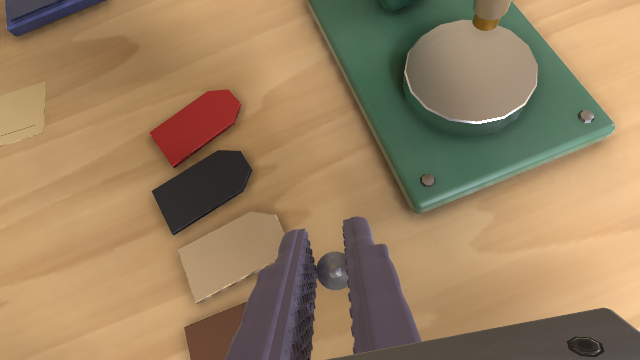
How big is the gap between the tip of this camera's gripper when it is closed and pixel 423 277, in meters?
0.089

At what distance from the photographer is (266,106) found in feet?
1.012

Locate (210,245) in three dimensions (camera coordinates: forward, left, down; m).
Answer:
(0.265, 0.075, 0.045)

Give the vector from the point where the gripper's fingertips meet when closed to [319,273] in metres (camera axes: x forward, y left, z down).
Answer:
(0.001, 0.005, 0.013)

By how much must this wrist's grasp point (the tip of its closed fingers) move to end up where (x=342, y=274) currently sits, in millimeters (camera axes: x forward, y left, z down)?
(-1, -6, 13)

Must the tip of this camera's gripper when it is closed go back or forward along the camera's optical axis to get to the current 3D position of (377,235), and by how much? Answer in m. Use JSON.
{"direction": "forward", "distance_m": 0.074}

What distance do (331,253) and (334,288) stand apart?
0.016 meters

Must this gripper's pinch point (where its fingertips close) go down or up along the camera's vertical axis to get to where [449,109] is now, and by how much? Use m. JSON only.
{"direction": "up", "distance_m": 0.076}

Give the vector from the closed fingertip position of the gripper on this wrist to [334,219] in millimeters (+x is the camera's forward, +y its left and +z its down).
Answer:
(82, -5, -5)

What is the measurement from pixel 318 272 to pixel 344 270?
0.49 inches

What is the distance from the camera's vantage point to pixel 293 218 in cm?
26.9

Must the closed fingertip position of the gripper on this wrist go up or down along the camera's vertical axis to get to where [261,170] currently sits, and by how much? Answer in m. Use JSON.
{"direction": "up", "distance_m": 0.038}

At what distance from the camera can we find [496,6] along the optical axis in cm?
19.8

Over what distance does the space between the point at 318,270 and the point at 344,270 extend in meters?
0.012

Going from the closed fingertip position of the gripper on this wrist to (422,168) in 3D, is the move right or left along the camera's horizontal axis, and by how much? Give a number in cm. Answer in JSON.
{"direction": "right", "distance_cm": 6.2}

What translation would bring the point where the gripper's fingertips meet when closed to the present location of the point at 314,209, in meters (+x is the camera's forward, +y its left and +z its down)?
(0.087, 0.008, -0.011)

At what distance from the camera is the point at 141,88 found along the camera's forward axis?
0.333 metres

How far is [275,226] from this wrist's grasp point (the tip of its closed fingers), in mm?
89

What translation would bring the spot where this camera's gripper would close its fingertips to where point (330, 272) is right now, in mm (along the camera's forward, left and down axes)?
(-3, 0, 11)

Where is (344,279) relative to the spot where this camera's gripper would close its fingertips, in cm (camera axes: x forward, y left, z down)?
(-0.1, -0.7, 1.5)
